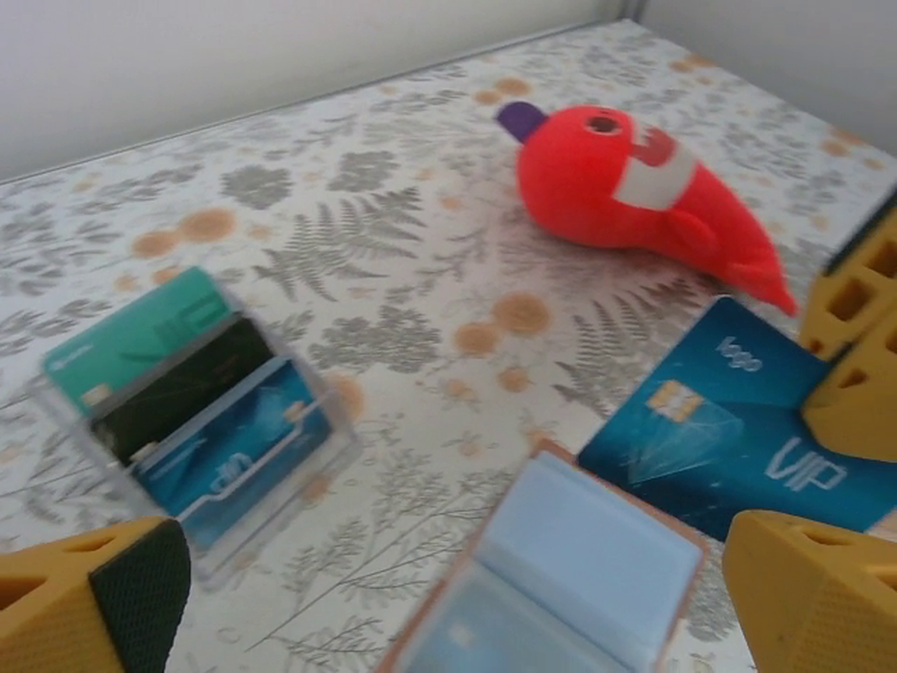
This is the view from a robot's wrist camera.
Width across the card located at x=129, y=342, please. [inches] Just the number.
=> 1.3
Need depth of the card located at x=129, y=342 from the camera. [inches] Just the number.
=> 10.9
Can you tell how far the plush toy is from the camera, in inches? Just the number.
=> 14.2
